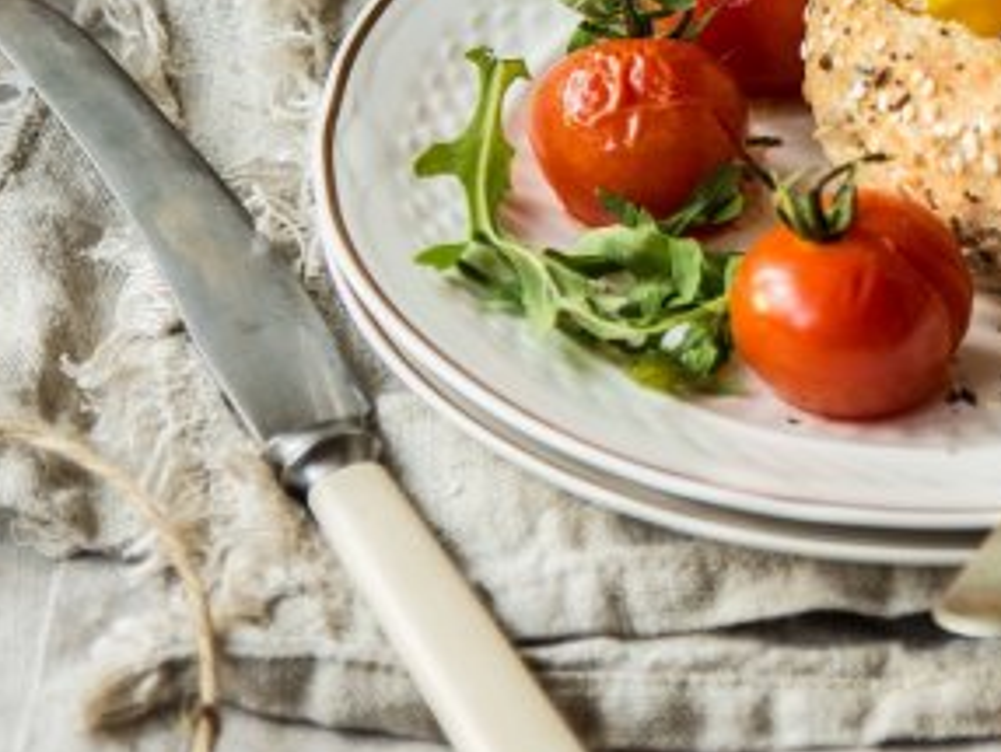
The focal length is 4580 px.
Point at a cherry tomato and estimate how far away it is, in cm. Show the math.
Location: (852, 302)
Edges: (740, 267), (964, 337)
Size in pixels = sqrt((964 - 740)^2 + (337 - 267)^2) = 235 px
True size ≈ 3.9 cm
Depth = focal length * true size / size in pixels = 4580 * 3.9 / 235 = 76.0 cm
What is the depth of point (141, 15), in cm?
88.9
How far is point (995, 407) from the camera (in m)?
0.77
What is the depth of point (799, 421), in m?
0.77
